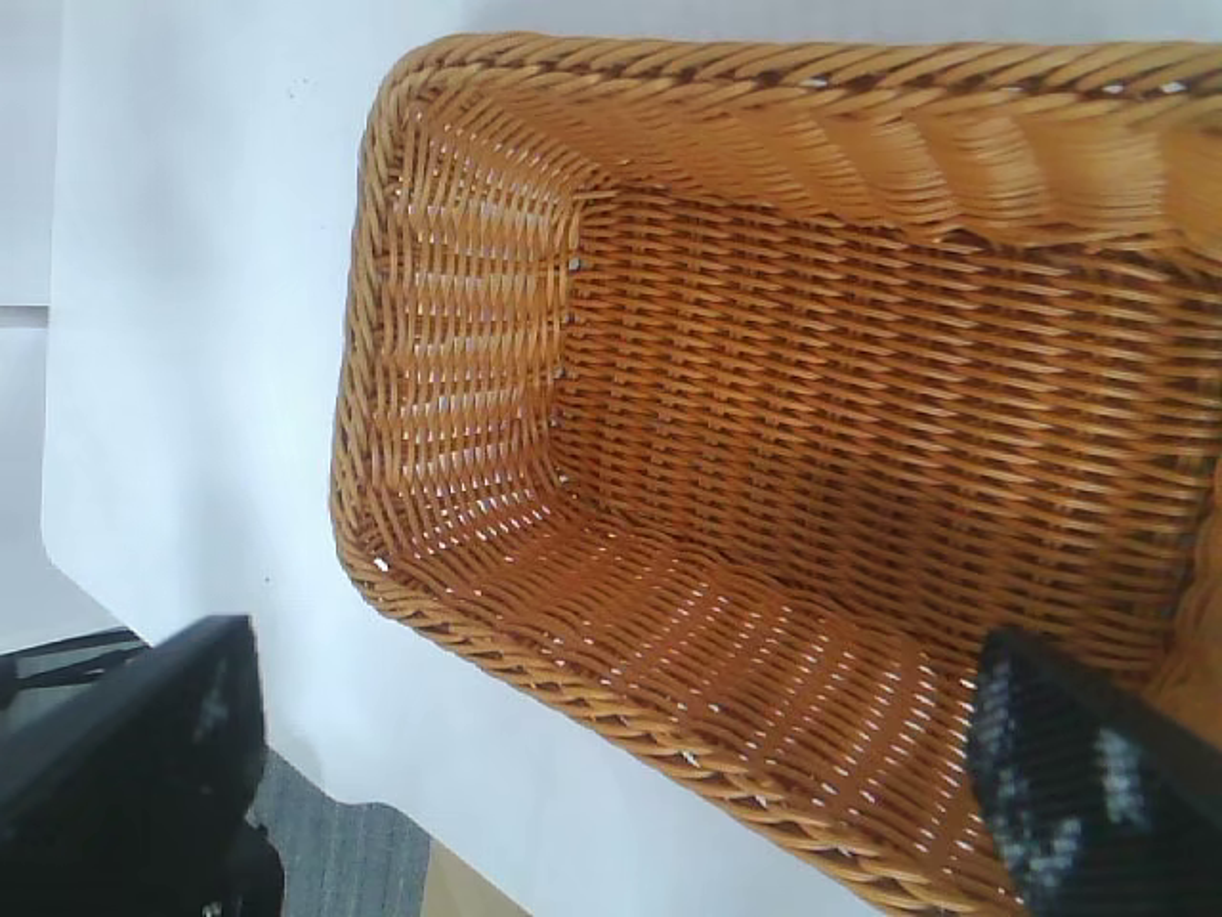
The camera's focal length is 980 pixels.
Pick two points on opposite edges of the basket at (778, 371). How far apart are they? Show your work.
Real span ≈ 19.0 cm
Opposite edges: (772, 837), (783, 47)
Span in pixels = √((783 − 772)² + (837 − 47)²) = 790 px
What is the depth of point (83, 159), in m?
0.591
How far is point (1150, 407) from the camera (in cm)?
25.7
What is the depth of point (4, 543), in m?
0.633
